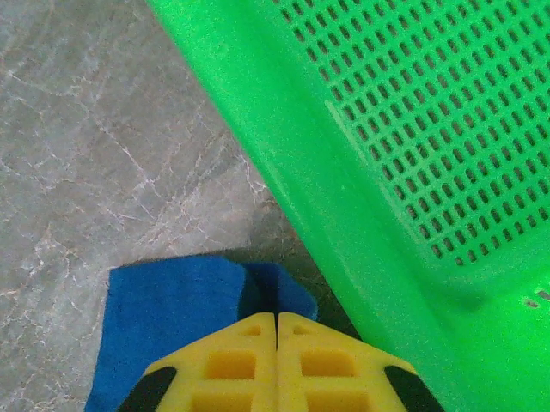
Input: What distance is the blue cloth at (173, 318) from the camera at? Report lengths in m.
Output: Around 0.177 m.
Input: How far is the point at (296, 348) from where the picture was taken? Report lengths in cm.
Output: Around 7.0 cm.
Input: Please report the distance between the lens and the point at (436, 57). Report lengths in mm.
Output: Around 166 mm.
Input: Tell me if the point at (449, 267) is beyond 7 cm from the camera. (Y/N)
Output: Y.
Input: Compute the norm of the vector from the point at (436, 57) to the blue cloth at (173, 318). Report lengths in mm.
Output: Around 190 mm.
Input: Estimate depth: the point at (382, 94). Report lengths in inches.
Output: Around 6.7 in.
